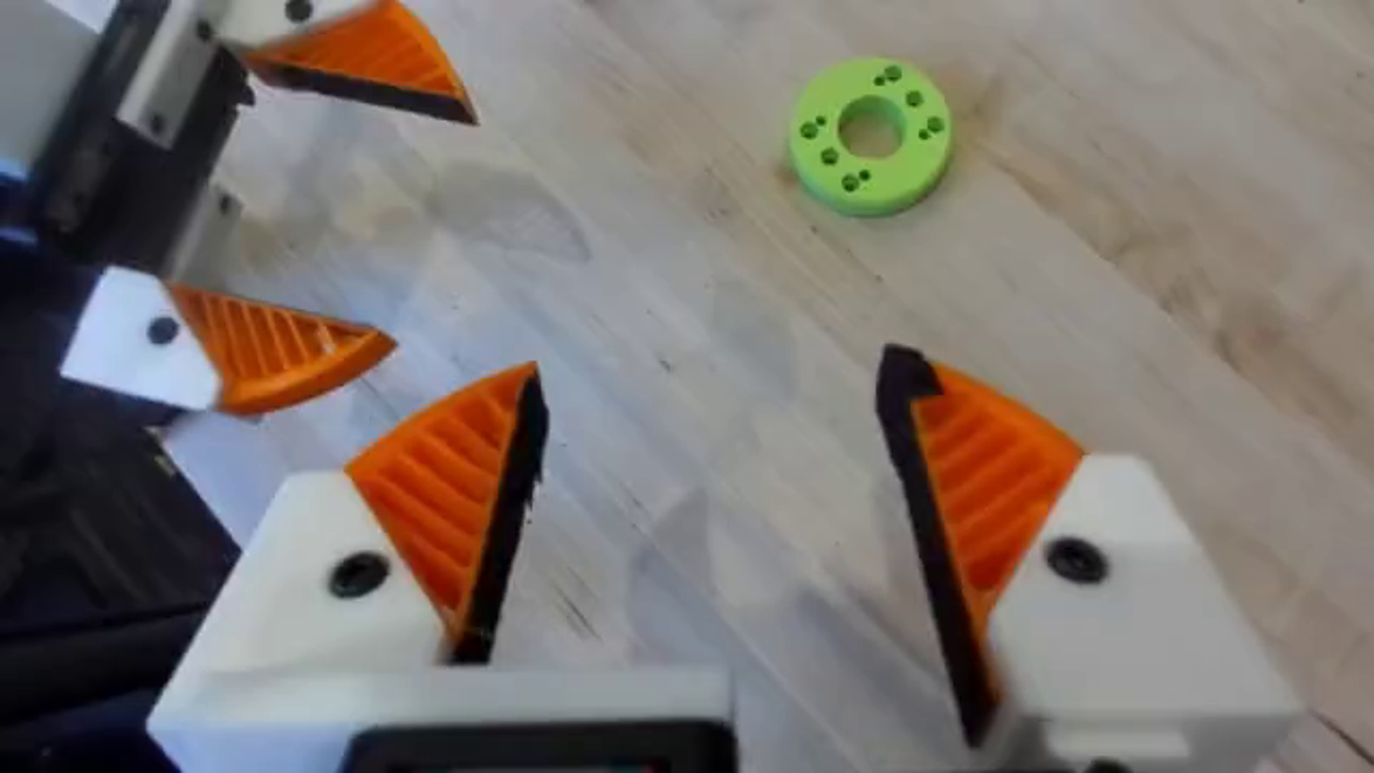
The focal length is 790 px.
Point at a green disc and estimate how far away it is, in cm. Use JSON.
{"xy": [881, 86], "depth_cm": 43.5}
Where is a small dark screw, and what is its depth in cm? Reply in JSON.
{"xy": [1070, 559], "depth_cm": 12.9}
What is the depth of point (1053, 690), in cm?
10.7
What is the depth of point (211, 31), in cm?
28.8
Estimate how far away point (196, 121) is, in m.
0.291
